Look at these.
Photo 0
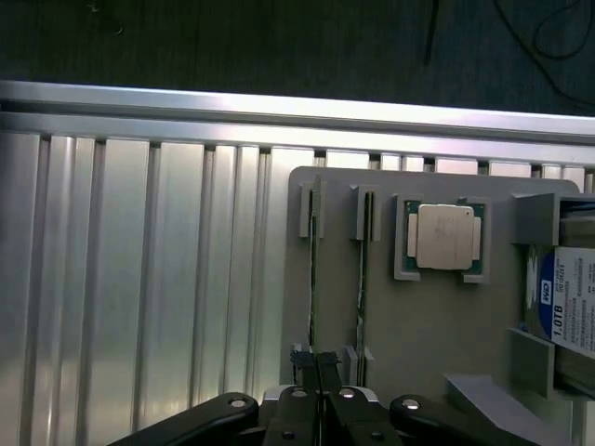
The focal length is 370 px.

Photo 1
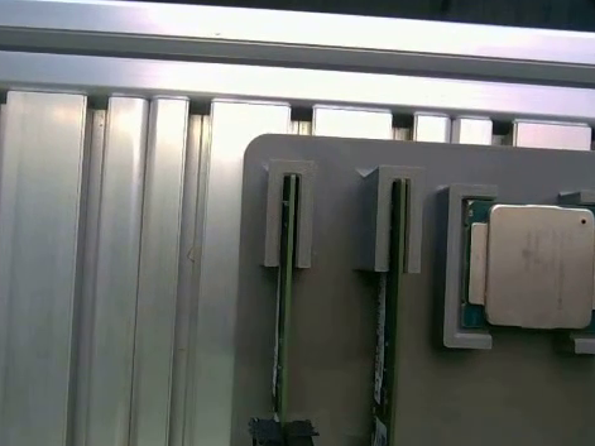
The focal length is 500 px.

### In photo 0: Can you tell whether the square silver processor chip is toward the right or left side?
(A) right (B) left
A

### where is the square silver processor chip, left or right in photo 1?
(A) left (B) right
B

